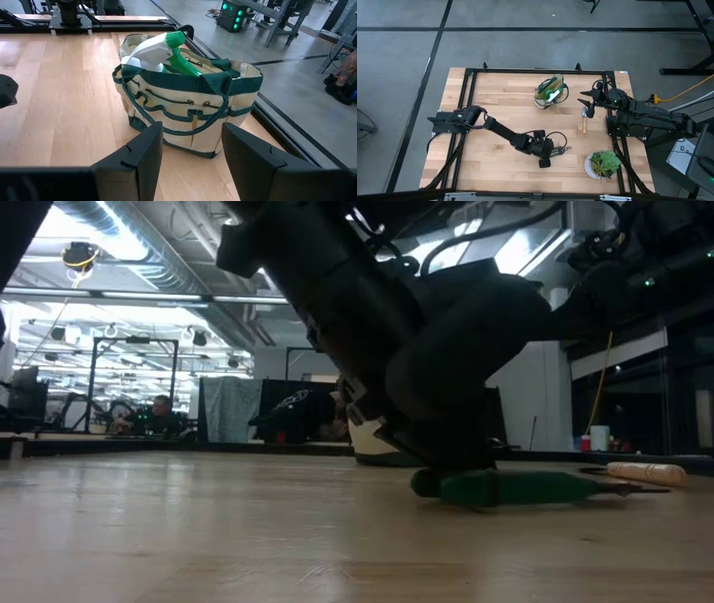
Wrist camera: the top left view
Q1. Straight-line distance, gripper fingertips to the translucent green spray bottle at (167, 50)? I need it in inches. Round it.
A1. 5 inches

